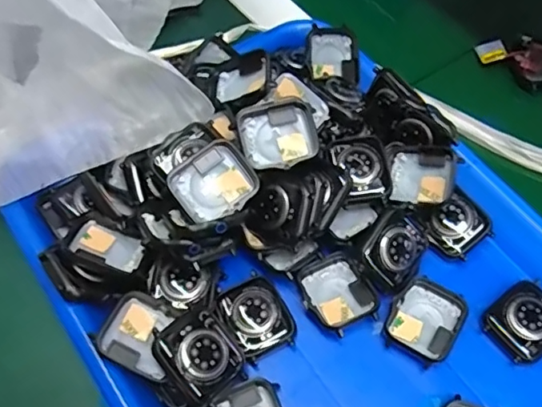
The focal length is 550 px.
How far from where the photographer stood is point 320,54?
368 millimetres

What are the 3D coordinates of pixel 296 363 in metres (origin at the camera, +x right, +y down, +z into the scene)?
(0.014, 0.088, 0.296)

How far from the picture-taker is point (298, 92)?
332mm

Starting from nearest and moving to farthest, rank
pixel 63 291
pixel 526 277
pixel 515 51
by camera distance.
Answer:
pixel 63 291 → pixel 526 277 → pixel 515 51

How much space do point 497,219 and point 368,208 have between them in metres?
0.077

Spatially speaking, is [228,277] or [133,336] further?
[228,277]

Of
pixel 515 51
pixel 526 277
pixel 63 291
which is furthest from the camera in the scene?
pixel 515 51

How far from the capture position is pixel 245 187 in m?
0.304

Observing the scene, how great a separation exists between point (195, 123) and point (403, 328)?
164mm

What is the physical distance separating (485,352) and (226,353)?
0.143m

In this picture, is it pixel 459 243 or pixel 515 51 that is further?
pixel 515 51

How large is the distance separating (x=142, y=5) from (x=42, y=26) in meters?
0.081

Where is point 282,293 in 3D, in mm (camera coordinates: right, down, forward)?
(6, 51, 309)

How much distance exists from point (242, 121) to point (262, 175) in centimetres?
3.4

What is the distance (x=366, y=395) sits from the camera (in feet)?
0.947

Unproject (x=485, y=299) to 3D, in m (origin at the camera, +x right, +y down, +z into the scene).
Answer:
(0.125, 0.056, 0.311)

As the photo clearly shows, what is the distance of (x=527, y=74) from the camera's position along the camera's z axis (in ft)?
1.317

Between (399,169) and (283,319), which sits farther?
(399,169)

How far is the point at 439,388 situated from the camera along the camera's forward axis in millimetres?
285

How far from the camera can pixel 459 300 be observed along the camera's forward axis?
1.000 ft

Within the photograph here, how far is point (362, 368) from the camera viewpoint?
11.68 inches

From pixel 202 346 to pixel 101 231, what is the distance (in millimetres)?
93

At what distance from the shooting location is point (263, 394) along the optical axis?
28.2cm
